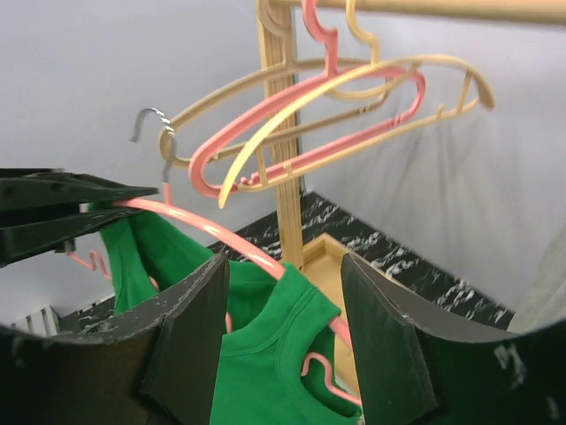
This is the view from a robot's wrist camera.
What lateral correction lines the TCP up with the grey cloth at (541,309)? 27.7 centimetres to the right
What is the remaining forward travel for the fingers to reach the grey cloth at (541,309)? 7.8 centimetres
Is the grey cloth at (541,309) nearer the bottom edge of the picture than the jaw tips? yes
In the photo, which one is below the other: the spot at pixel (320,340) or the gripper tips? the spot at pixel (320,340)
